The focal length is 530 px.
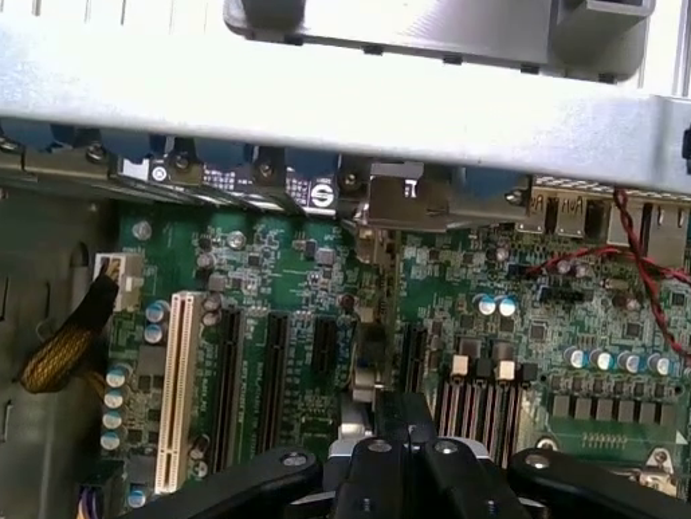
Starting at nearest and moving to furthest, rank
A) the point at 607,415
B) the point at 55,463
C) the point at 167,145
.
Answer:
the point at 167,145, the point at 55,463, the point at 607,415

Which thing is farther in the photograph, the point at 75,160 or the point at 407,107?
the point at 75,160

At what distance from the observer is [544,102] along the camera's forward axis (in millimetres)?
88

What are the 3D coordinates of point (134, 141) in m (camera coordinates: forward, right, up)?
(0.116, -0.046, 0.026)

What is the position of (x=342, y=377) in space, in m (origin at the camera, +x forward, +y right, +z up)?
(0.242, -0.001, -0.054)

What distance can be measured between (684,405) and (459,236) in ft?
0.45

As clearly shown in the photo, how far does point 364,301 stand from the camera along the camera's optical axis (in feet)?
0.79

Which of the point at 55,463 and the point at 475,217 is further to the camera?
the point at 55,463

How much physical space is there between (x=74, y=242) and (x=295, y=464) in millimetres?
158

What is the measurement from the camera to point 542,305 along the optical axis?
243mm

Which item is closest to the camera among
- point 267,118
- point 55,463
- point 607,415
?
point 267,118

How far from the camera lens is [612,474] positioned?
97 mm

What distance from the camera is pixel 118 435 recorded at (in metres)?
0.24

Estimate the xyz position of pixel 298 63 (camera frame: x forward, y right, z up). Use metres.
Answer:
(0.086, -0.008, 0.032)

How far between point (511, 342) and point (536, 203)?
0.211ft

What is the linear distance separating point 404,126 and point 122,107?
0.05 meters

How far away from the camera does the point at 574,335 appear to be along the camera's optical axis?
244 millimetres

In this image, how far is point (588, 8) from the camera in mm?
217

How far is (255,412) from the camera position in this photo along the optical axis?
241mm

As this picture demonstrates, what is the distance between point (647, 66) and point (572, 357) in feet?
0.51

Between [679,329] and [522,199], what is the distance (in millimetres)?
168

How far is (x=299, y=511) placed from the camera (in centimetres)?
9.8
